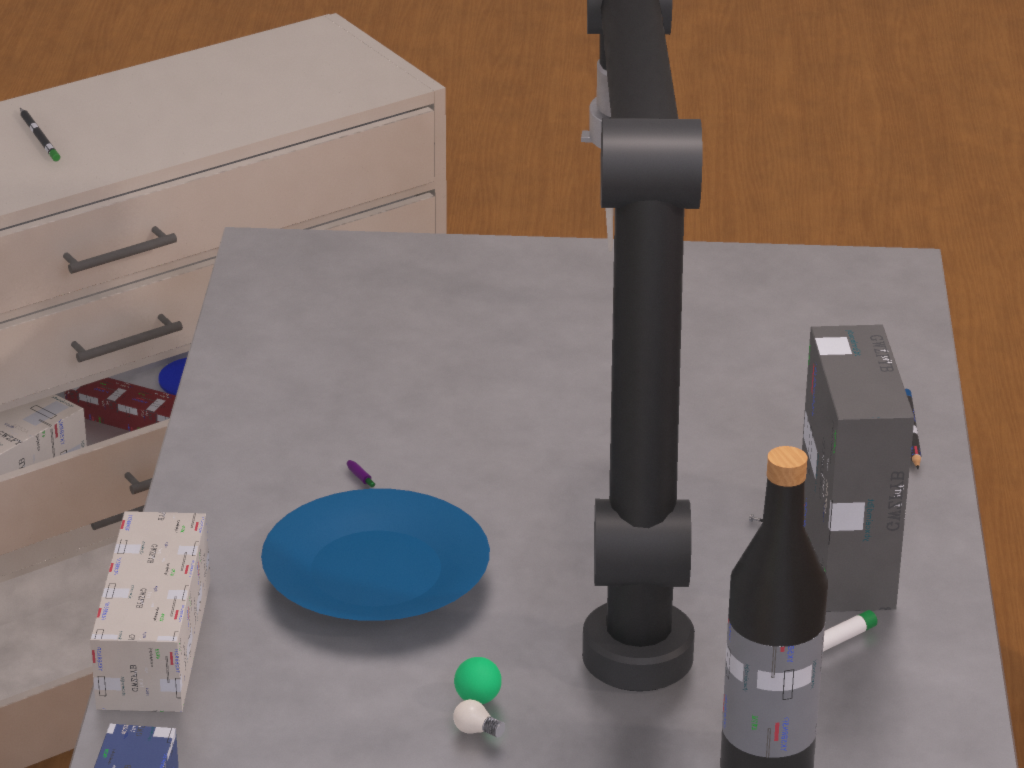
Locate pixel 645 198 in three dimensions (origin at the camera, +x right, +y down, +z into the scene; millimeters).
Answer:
(106, -147, 2264)

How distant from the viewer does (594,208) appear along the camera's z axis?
14.481 feet

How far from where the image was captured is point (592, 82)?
15.716 ft

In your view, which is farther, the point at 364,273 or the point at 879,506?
the point at 364,273

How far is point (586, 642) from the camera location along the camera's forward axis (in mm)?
2414

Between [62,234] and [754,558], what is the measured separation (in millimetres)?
1241

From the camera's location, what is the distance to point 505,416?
109.07 inches

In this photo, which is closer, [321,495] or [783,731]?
[783,731]

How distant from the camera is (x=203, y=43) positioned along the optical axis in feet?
16.114

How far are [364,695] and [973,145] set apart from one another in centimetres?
245.3

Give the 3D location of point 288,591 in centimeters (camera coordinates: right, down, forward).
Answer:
(-19.5, 18.1, 249.3)

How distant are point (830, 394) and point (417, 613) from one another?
401 millimetres

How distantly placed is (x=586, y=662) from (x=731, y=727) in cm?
18.8

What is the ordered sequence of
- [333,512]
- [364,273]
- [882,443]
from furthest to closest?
[364,273] > [333,512] > [882,443]

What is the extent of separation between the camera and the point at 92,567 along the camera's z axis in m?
3.505

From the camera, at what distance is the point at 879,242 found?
4.327 m

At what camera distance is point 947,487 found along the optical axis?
2.670 meters
